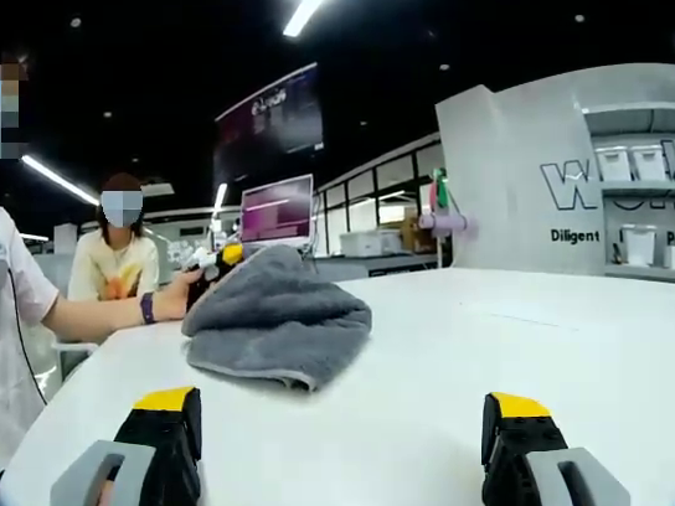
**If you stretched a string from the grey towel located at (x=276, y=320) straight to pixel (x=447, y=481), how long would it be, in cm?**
About 23.4 cm, straight-line.

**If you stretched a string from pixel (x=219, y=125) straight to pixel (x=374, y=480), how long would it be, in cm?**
About 130.5 cm, straight-line.

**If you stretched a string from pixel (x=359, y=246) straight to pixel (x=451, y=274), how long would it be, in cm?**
About 167.5 cm, straight-line.

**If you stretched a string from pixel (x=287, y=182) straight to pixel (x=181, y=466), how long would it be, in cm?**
About 97.9 cm, straight-line.

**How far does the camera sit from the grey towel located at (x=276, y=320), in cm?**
It's roughly 27.8 cm from the lens.

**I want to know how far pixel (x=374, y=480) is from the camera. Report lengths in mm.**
About 92 mm.

